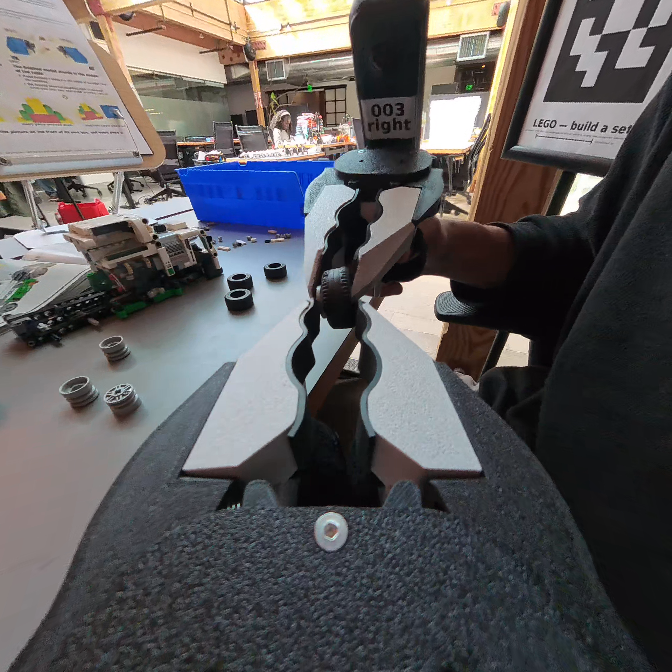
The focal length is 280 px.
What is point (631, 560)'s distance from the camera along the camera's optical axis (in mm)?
122

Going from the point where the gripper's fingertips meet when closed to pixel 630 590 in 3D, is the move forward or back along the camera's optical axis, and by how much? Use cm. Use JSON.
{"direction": "back", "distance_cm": 3.4}

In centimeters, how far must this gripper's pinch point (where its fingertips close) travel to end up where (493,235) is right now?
27.4

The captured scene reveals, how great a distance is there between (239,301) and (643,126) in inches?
14.91

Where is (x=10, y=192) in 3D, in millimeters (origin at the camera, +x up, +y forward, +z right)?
(1357, 2663, -3073)

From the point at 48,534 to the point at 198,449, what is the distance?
0.150 m

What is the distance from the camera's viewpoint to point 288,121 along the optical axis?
410.7 centimetres

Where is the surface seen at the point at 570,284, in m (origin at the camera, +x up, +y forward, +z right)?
(0.061, 0.332, 0.277)

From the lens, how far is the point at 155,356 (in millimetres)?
251

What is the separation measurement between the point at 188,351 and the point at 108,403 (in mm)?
75

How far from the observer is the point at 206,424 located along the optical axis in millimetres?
74

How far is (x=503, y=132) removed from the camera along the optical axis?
65.0cm

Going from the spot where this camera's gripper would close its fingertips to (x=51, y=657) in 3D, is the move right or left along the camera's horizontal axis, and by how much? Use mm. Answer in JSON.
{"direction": "left", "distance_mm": 40}

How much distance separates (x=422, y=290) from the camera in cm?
194.3

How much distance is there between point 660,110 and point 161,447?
0.358 meters

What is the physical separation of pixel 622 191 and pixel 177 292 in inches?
17.94

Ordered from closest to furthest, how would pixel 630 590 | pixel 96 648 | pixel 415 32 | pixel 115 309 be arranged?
1. pixel 96 648
2. pixel 630 590
3. pixel 415 32
4. pixel 115 309

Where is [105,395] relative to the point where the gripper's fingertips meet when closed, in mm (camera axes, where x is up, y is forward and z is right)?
(-56, 43, -160)

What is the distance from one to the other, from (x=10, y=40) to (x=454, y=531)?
2.781 feet

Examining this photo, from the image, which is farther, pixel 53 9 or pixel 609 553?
pixel 53 9

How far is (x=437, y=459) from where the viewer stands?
0.066 metres

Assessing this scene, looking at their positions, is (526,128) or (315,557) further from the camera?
(526,128)

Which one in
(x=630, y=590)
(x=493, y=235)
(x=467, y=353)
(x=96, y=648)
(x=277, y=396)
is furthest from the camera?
(x=467, y=353)

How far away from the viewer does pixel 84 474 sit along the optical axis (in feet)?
0.539

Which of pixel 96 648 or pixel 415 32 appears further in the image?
pixel 415 32

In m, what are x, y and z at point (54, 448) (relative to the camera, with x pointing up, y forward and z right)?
(-0.071, 0.179, -0.179)

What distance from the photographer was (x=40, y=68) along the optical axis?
1.555 feet
